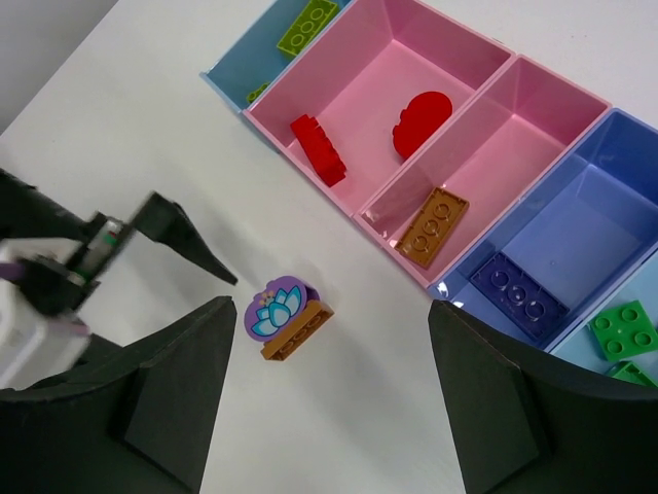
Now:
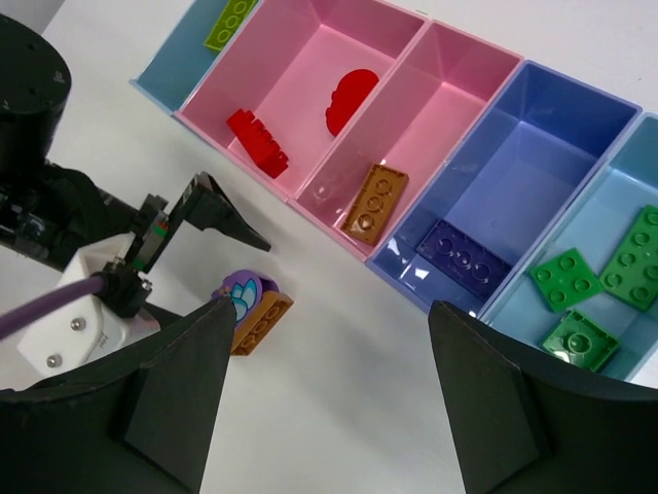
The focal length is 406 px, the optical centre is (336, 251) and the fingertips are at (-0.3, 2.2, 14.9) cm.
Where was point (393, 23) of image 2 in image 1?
[474, 51]
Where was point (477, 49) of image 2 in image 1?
[561, 89]
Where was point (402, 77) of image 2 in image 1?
[478, 108]
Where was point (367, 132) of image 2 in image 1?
[436, 156]
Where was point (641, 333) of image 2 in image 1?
out of view
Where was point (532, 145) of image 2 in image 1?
[599, 190]
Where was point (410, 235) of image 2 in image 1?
[467, 263]
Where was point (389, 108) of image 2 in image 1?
[460, 136]
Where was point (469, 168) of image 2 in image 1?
[536, 206]
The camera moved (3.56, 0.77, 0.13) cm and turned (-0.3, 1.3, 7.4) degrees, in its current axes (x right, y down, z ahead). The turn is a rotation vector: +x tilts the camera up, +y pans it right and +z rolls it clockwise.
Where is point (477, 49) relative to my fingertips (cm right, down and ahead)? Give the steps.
In image 1: (561, 89)
Lens distortion: small
Corrected for the turn = (561, 89) rotated by (0.3, -1.3, -7.4) degrees = (527, 62)
Disparity in x = 527 - 477 = 50 px
Pixels from centre = 527 - 336 = 191 px
Depth = (focal length × move right - pixels from centre × move ahead) / disparity = (406 × 3.56 - 191 × 0.13) / 50 = (1445.36 - 24.83) / 50 = 1420.53 / 50 = 28.4 cm
Right of the camera ≈ 10.0 cm
Down from the camera ≈ -14.3 cm
Offset = (right, down, depth) - fingertips = (10.0, -14.3, 28.4) - (-0.3, 2.2, 14.9) = (10.3, -16.5, 13.5) cm
Between the fingers? no
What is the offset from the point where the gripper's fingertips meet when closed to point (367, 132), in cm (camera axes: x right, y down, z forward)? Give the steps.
In image 1: (436, 156)
Lens distortion: small
Corrected for the turn = (436, 156) rotated by (0.3, -1.3, -7.4) degrees = (413, 143)
Disparity in x = 413 - 367 = 46 px
Pixels from centre = 413 - 336 = 77 px
Depth = (focal length × move right - pixels from centre × move ahead) / disparity = (406 × 3.56 - 77 × 0.13) / 46 = (1445.36 - 10.01) / 46 = 1435.35 / 46 = 31.2 cm
Right of the camera = (x - centre x) × depth / focal length = (367 - 336) × 31.2 / 406 = 2.4 cm
Down from the camera = (y - centre y) × depth / focal length = (132 - 251) × 31.2 / 406 = -9.1 cm
Offset = (right, down, depth) - fingertips = (2.4, -9.1, 31.2) - (-0.3, 2.2, 14.9) = (2.7, -11.3, 16.3) cm
Between the fingers? no
